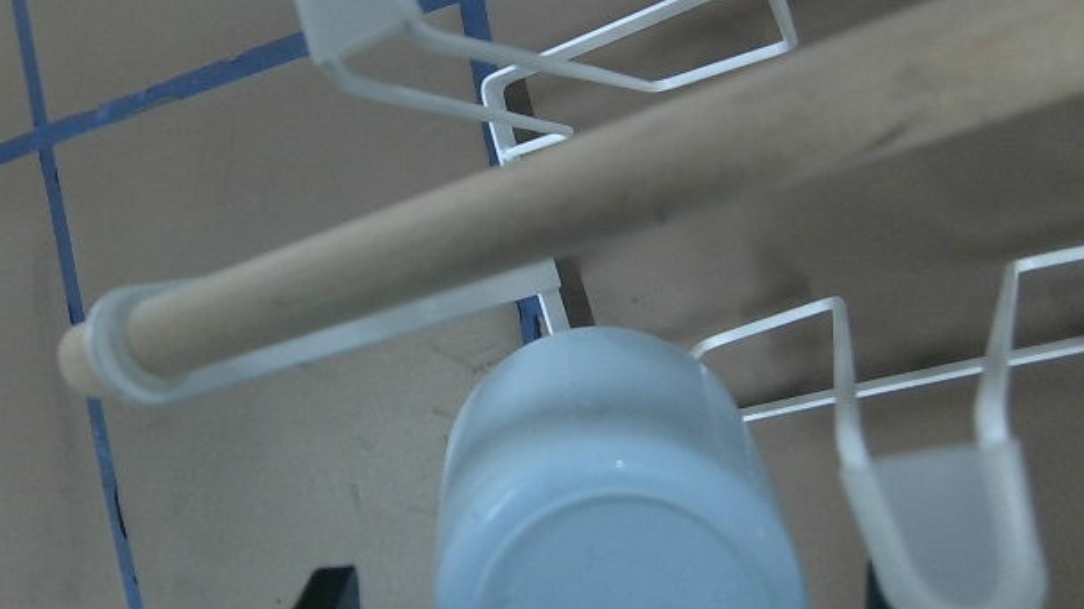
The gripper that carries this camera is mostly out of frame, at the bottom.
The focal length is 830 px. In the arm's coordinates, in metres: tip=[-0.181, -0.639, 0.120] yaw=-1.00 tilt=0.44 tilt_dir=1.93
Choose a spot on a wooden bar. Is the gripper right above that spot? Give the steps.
Wooden bar: pixel (1022, 43)
Spot straight below the gripper: (607, 581)
Gap right in the image ≈ 0.066 m
Gap up in the image ≈ 0.080 m
Image right, in the arm's axes = (cos(yaw), sin(yaw)) = (cos(-1.00), sin(-1.00)) = (0.540, -0.841)
Image up, in the arm's axes = (-sin(yaw), cos(yaw)) = (0.841, 0.540)
Move = gap right · image right + gap up · image up = 0.066 · (0.540, -0.841) + 0.080 · (0.841, 0.540) = (0.103, -0.012) m
Target = tip + move = (-0.181, -0.639) + (0.103, -0.012) = (-0.078, -0.651) m
Distance to move = √(0.103² + (-0.012)²) = 0.104 m
Lined up (within 0.02 m)? 0.104 ≥ 0.02, so no
